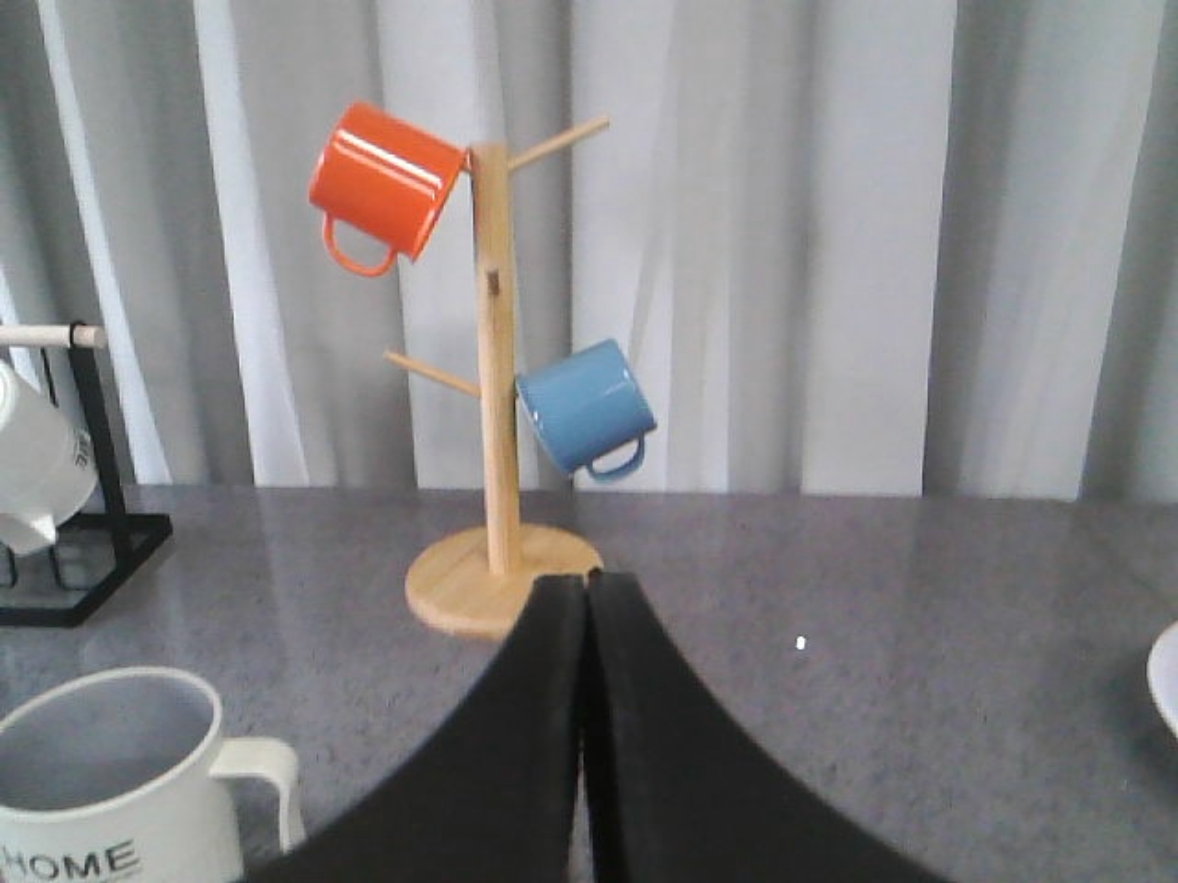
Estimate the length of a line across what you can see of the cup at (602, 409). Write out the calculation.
Real size ≈ 6.7 cm
Edges: (540, 440), (641, 391)
Size in the image = √((641 − 540)² + (440 − 391)²) = 112 px
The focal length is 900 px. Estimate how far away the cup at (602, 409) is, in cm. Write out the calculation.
Distance = focal length × real size ÷ size in the image = 900 × 6.7 ÷ 112 = 53.8 cm
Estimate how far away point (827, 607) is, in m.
0.575
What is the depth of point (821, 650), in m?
0.534
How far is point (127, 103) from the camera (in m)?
0.672
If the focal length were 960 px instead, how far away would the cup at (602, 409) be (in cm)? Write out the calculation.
Distance = focal length × real size ÷ size in the image = 960 × 6.7 ÷ 112 = 57.4 cm
